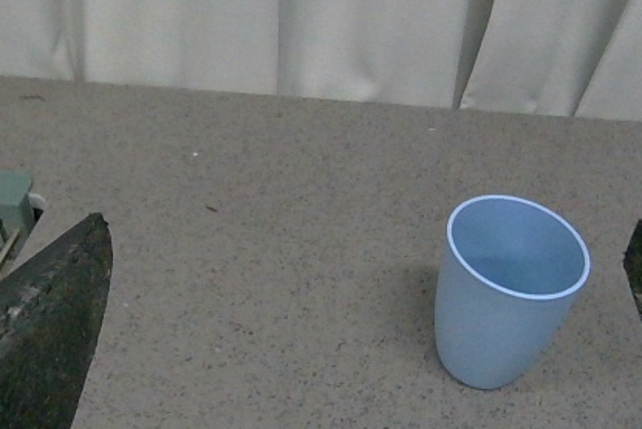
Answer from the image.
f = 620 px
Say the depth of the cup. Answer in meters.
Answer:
Estimated at 0.393 m.
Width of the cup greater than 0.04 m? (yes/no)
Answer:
yes
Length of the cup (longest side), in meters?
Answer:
I'd say 0.116 m.
